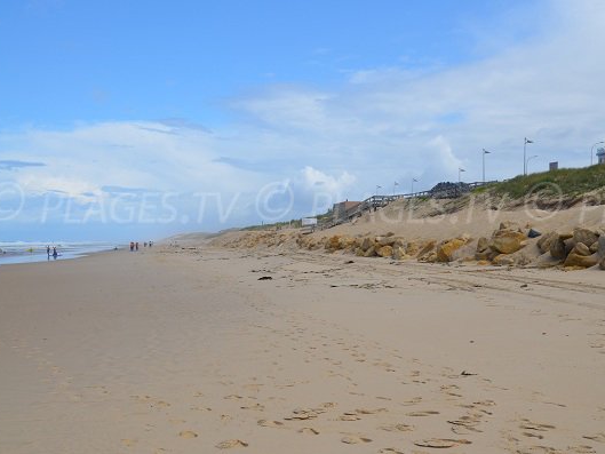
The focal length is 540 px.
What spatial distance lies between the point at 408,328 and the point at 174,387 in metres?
3.63

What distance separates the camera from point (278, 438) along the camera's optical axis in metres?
3.62

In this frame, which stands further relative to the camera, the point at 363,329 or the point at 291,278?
the point at 291,278

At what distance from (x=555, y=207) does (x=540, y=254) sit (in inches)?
548

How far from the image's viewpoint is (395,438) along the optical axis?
11.6 ft

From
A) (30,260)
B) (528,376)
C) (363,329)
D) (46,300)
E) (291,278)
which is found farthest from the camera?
(30,260)

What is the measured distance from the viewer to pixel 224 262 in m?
27.4

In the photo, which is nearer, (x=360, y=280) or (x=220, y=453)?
(x=220, y=453)

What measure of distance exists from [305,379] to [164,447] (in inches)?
74.2

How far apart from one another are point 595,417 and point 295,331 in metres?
4.45

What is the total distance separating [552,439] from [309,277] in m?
12.7

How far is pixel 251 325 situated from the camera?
831 centimetres

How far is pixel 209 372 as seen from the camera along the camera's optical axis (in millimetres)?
5529

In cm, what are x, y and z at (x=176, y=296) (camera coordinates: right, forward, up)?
(-302, 1288, -168)

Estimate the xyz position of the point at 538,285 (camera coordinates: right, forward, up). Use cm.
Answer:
(480, 1087, -119)

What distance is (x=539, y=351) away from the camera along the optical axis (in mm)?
5799

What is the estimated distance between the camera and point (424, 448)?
3.35 m

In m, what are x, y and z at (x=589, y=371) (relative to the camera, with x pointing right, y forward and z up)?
(2.68, 4.96, -1.34)

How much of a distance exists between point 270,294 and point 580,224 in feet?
34.0

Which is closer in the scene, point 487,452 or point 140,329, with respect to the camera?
point 487,452

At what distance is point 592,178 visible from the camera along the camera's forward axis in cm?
2779

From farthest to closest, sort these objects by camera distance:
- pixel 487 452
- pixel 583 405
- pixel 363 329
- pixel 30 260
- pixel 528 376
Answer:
1. pixel 30 260
2. pixel 363 329
3. pixel 528 376
4. pixel 583 405
5. pixel 487 452

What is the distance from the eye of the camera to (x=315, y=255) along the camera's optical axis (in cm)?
2757
